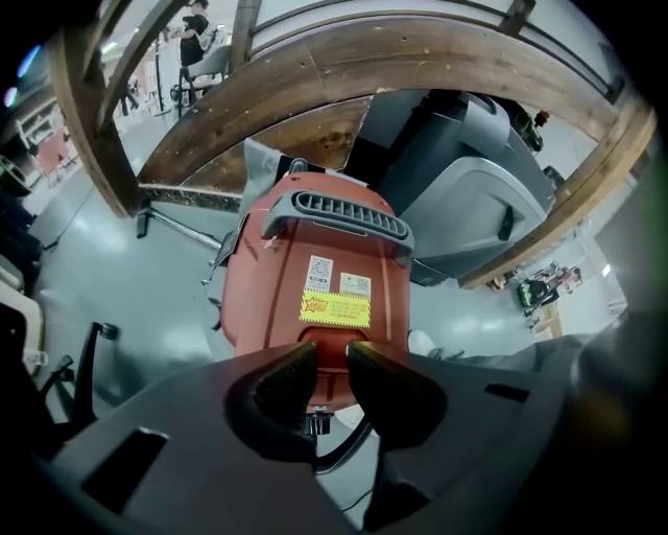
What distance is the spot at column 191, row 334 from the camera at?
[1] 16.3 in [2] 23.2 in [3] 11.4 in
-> 1
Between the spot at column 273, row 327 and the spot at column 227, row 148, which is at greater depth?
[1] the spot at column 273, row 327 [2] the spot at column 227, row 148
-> 2
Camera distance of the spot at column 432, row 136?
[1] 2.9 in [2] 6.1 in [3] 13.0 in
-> 3
